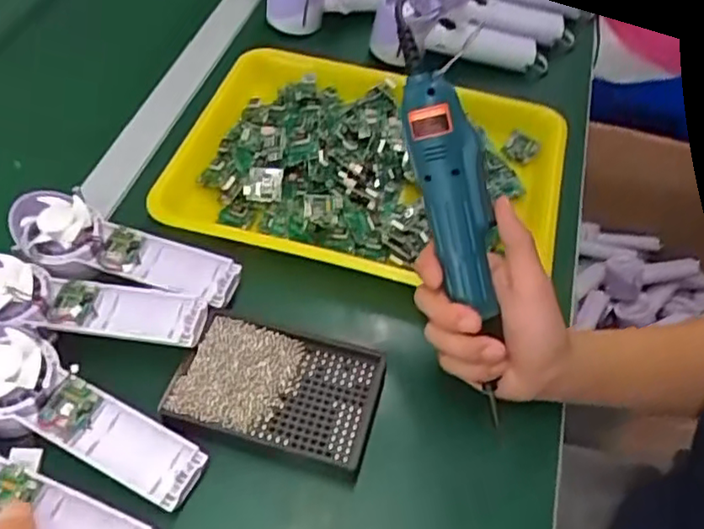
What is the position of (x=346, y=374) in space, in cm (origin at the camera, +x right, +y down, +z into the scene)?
(-0.4, 7.9, 46.0)

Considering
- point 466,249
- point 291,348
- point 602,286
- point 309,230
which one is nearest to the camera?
point 466,249

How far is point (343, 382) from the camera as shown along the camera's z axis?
456 millimetres

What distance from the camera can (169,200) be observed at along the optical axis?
0.538 metres

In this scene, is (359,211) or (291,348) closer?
(291,348)

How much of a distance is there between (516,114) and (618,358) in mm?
281

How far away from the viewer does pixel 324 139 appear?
23.23 inches

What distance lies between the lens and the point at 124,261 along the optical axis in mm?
488

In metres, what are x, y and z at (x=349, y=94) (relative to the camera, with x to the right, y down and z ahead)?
(-0.003, -0.172, 0.648)

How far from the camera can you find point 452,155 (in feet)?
1.314

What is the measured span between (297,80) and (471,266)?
13.68 inches

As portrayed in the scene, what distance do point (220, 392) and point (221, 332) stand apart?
4.8 centimetres

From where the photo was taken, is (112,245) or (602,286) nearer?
(112,245)

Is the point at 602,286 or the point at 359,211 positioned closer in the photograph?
the point at 359,211

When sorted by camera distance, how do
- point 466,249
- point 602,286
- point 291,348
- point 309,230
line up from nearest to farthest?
point 466,249
point 291,348
point 309,230
point 602,286

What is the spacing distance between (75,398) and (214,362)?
0.304 feet

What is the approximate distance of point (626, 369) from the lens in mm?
427

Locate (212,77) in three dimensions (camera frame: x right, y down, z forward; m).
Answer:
(-0.157, -0.210, 0.721)

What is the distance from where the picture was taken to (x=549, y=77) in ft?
2.301

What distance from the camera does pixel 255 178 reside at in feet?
1.838

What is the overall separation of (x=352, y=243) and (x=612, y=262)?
766 mm

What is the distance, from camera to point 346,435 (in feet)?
1.424

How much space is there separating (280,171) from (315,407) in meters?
0.219
